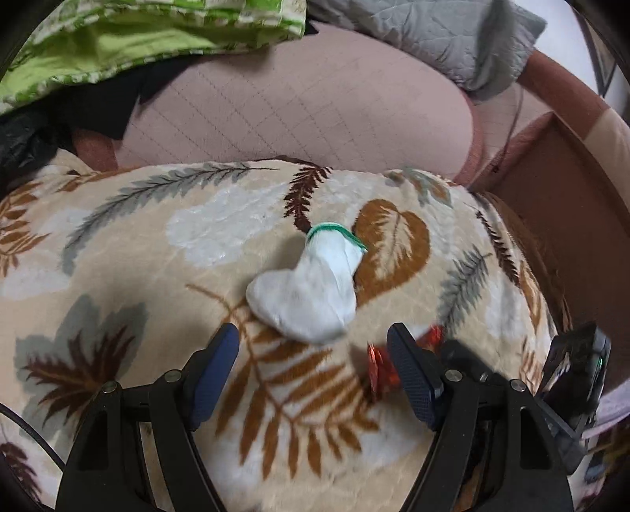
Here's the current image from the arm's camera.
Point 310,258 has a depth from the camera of 16cm.
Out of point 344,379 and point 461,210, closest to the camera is point 344,379.
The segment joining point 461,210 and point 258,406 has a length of 44cm.
